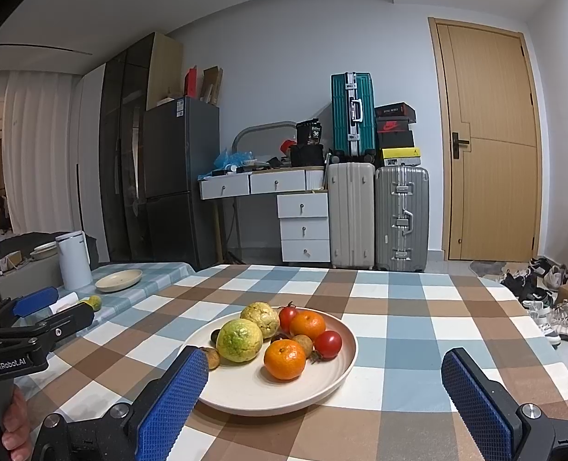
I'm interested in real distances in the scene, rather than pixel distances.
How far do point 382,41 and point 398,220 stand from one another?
193.3 cm

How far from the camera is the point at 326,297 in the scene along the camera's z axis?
50.0 centimetres

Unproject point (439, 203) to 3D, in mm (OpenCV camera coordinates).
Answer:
(1458, -298, 2395)

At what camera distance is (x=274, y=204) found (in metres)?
2.729

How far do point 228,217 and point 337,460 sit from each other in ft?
9.275

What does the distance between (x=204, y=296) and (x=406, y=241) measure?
1666 mm

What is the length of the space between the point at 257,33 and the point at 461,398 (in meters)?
3.465

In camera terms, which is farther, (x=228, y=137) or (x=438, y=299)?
(x=228, y=137)

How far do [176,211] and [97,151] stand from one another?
1.706m

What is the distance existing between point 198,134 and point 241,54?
1132mm

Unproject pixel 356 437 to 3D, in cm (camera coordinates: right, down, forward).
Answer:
(5.6, 17.3, 18.5)

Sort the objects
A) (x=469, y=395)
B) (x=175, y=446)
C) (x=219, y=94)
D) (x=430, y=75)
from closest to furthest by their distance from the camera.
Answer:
(x=469, y=395) < (x=175, y=446) < (x=430, y=75) < (x=219, y=94)

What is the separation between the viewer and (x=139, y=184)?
2.731 meters

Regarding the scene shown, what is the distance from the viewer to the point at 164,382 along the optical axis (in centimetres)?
7.5

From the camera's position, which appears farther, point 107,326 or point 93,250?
point 93,250

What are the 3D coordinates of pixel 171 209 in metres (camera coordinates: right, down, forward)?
(-1.066, -0.227, 2.533)

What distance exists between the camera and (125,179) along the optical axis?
281.0 cm

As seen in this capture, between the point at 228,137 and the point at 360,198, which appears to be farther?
the point at 228,137

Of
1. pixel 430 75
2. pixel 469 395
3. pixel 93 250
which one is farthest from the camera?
pixel 430 75

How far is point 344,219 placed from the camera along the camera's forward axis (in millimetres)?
2003

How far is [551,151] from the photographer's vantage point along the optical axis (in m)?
1.889

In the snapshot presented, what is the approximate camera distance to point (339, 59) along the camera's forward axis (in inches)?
96.10

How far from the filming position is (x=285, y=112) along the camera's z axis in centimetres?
268.0
